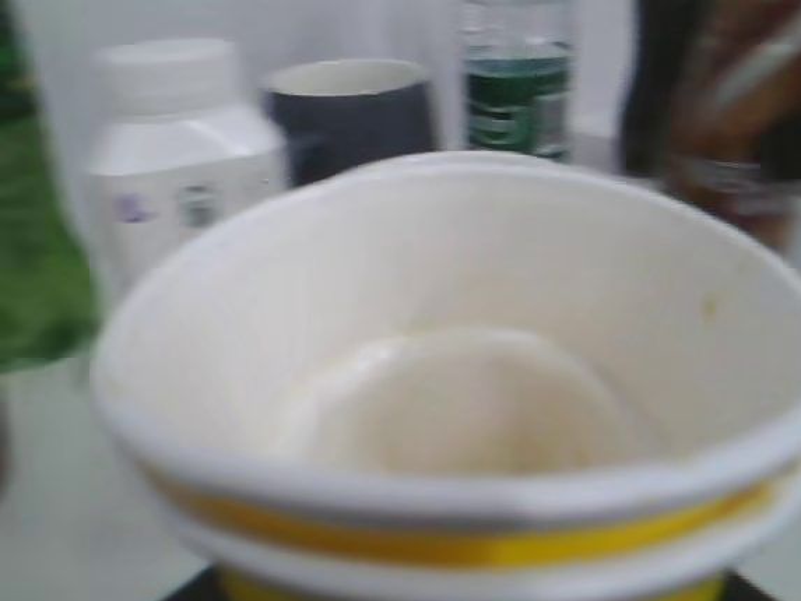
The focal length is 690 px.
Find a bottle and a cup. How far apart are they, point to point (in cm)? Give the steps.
Bottle: pixel (517, 41), depth ≈ 33.7 cm
Cup: pixel (352, 112), depth ≈ 31.2 cm
Offset in the image plane ≈ 8.8 cm
Depth offset = 33.7 - 31.2 = 2.5 cm
Total distance = sqrt(offset in the image plane^2 + depth offset^2) = sqrt(8.8^2 + 2.5^2) = 9.1 cm
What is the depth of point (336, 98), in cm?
31.1
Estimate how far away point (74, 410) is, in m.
0.247
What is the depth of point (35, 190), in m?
0.258
